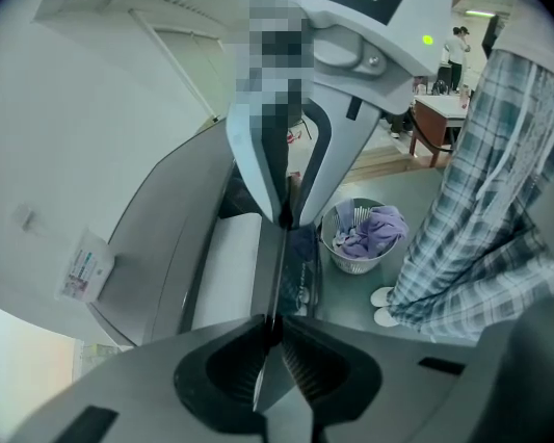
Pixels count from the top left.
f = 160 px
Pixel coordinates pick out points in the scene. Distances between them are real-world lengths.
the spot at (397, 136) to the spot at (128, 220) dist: 255.0 centimetres
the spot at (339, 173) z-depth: 10.4 centimetres
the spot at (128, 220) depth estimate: 33.4 centimetres
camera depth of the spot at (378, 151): 140.0 centimetres
